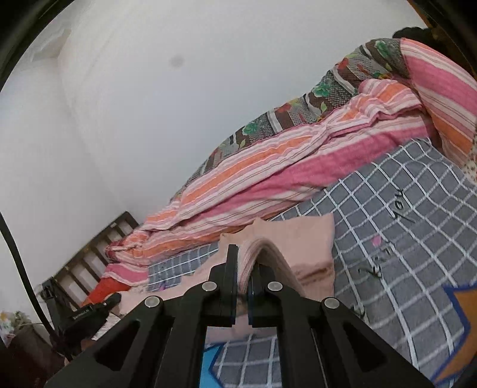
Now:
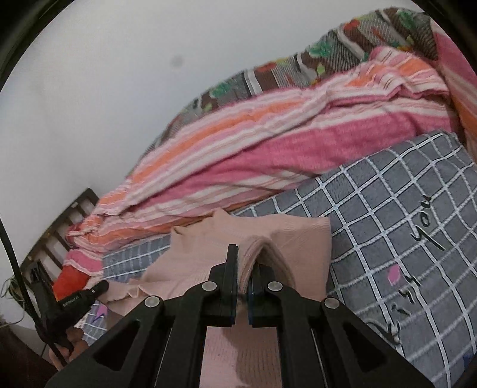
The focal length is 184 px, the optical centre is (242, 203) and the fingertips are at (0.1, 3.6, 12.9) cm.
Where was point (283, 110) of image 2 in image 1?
[298, 144]
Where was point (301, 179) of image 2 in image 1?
[314, 191]
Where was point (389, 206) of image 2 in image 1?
[373, 201]
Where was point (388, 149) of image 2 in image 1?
[371, 162]
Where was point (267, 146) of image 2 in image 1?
[289, 171]
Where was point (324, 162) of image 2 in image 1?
[328, 178]
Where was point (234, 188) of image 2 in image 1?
[268, 201]
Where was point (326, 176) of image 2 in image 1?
[330, 187]
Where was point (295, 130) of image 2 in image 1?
[307, 158]
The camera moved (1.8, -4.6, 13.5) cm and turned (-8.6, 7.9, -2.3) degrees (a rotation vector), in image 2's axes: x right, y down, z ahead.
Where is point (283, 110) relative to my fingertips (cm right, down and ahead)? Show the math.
Match in image 1: (298, 144)
Lens distortion: too large to triangulate
Depth by eye ≈ 29.1 cm
Right of the camera ≈ 7.3 cm
Down from the camera ≈ -16.4 cm
From the fingertips = (right, down, depth) - fingertips = (7.3, -16.4, 29.1) - (0.1, 3.6, 12.9) = (7.2, -20.0, 16.2) cm
Between the fingers? no
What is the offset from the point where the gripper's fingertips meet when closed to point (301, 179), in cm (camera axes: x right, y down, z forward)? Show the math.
Match in image 1: (314, 191)
Lens distortion: too large to triangulate
Depth by eye ≈ 29.2 cm
Right of the camera ≈ 9.8 cm
Down from the camera ≈ -4.0 cm
From the fingertips = (right, down, depth) - fingertips = (9.8, -4.0, 29.2) - (0.1, 3.6, 12.9) = (9.7, -7.6, 16.3) cm
Between the fingers? no
